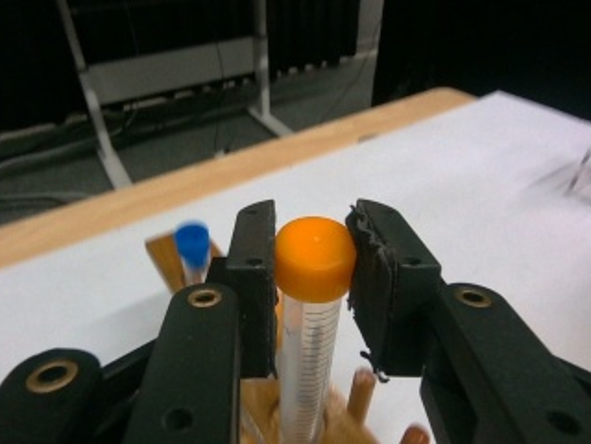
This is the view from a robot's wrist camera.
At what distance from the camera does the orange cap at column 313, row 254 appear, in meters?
0.085
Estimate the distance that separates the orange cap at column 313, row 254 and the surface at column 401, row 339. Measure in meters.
0.024
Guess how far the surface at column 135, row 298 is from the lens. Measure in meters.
0.311
